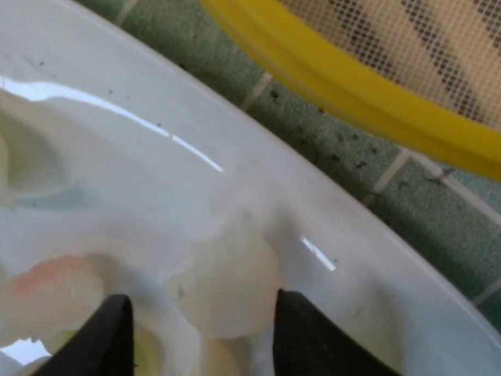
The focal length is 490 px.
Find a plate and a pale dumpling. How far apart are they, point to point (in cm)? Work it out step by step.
Plate: pixel (153, 177), depth: about 16.0 cm
Pale dumpling: pixel (229, 291), depth: about 16.2 cm
Difference in the image plane: about 4.5 cm
Depth difference = 16.2 - 16.0 = 0.2 cm
Distance = sqrt(difference in the image plane^2 + depth difference^2) = sqrt(4.5^2 + 0.2^2) = 4.5 cm
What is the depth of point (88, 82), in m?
0.159
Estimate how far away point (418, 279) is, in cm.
13.7
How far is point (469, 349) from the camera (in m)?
0.139
